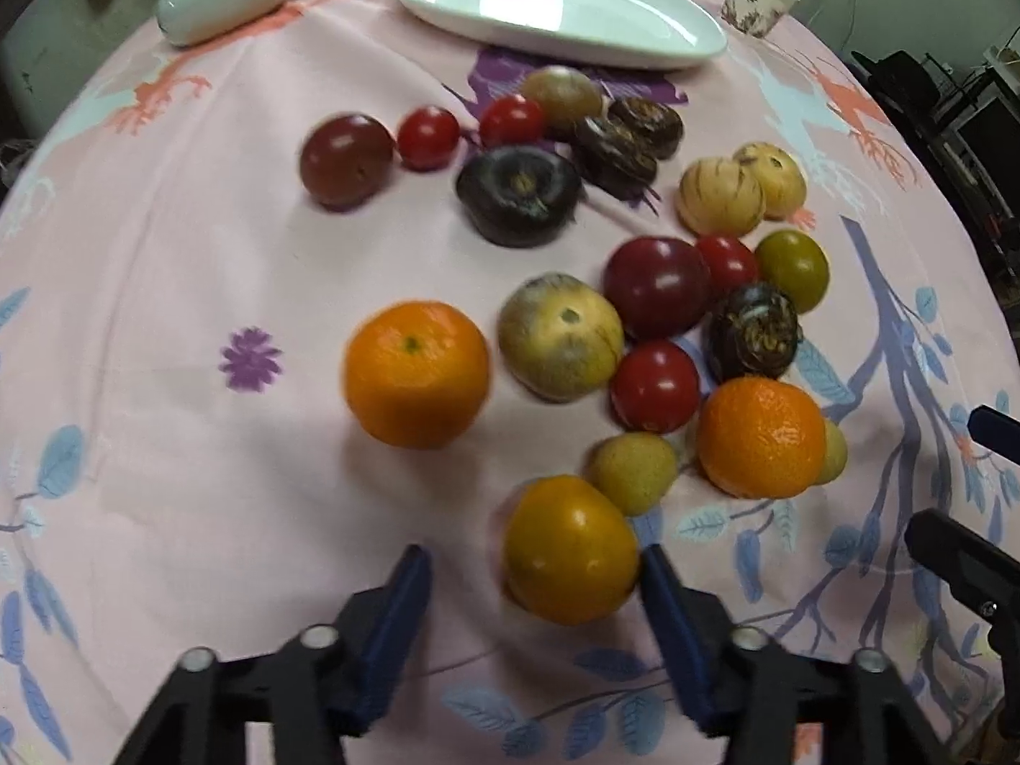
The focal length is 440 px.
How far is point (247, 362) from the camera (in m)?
0.134
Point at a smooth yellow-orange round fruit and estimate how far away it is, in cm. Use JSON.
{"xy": [569, 551], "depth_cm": 11.0}
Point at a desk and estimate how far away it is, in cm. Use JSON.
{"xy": [173, 486], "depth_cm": 11.9}
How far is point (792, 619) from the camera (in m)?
0.145
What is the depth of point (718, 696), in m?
0.064
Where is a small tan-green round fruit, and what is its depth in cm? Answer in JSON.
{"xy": [634, 468], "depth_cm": 13.1}
